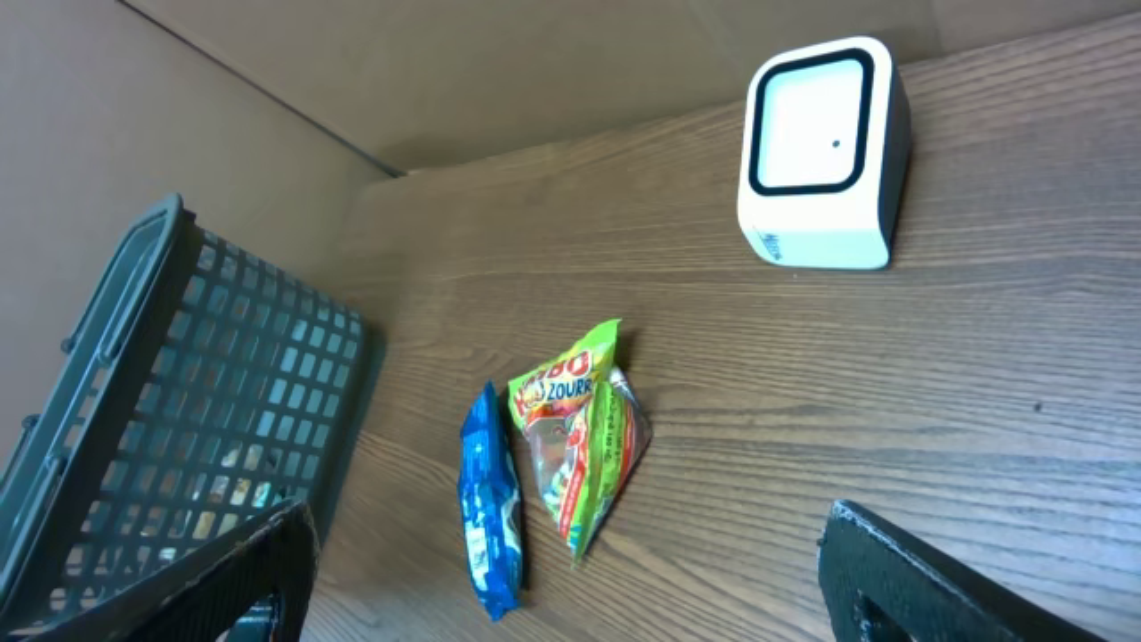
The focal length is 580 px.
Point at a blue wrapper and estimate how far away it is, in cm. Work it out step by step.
Pixel: (489, 482)
Endpoints: (461, 505), (520, 497)
Size in pixels = √((520 - 461)² + (505 - 497)²) = 60 px
Actual size ≈ 4.9 cm
Distance from the camera = focal length · actual size / size in pixels = 580 · 4.9 / 60 = 47.4 cm
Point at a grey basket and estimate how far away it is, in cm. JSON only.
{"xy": [197, 427], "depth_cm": 56.6}
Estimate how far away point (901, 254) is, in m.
0.365
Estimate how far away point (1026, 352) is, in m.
0.304
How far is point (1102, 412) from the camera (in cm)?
27.6
